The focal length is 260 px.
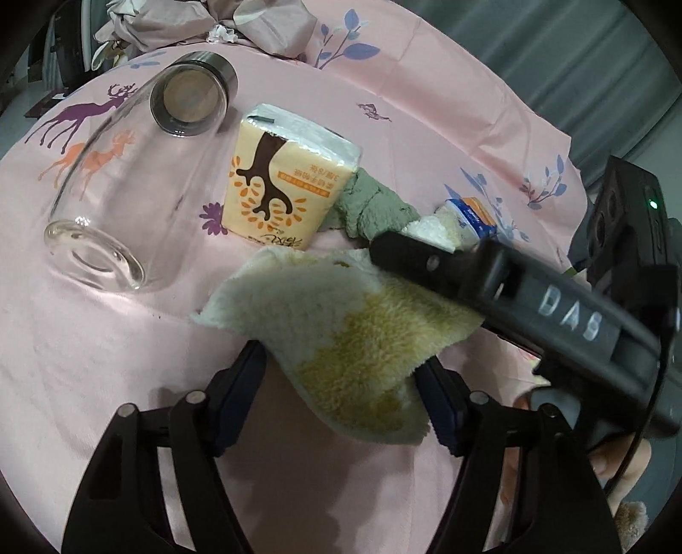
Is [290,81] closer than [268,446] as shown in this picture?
No

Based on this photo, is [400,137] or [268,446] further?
[400,137]

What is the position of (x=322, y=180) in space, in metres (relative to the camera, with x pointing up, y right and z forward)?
(0.041, -0.008, 0.104)

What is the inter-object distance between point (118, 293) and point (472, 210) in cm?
29.7

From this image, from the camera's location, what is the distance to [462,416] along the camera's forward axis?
6.5cm

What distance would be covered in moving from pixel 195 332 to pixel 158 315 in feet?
0.07

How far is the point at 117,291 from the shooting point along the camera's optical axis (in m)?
0.09

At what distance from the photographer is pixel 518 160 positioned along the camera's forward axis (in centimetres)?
47.6

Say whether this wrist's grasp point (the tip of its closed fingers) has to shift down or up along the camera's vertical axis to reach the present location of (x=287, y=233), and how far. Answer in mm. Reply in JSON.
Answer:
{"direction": "up", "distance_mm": 59}

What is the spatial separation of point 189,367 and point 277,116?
116mm

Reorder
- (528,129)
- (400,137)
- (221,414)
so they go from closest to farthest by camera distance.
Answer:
(221,414)
(400,137)
(528,129)

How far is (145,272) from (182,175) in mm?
73

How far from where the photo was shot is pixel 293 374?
92 mm

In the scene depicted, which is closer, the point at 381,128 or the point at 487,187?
the point at 381,128

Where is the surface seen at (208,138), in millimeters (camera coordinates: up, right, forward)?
(109, -103, 162)

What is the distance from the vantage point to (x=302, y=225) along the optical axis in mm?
127

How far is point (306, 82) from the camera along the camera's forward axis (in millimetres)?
281

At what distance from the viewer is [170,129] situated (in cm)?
14.6

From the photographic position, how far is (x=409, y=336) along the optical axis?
0.319 ft

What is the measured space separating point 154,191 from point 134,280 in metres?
0.07

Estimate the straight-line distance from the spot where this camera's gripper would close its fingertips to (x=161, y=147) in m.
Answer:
0.18

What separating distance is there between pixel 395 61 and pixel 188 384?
0.56m

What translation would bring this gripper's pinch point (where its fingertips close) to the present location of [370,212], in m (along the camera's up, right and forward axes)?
(0.075, 0.018, 0.021)

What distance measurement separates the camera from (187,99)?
5.24 inches

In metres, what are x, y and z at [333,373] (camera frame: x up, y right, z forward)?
(-0.034, -0.003, 0.091)

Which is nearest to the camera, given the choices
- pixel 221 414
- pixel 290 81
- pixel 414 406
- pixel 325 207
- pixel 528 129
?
pixel 221 414

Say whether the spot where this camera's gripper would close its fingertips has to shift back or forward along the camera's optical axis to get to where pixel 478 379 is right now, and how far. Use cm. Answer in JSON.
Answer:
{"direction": "forward", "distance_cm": 4.1}
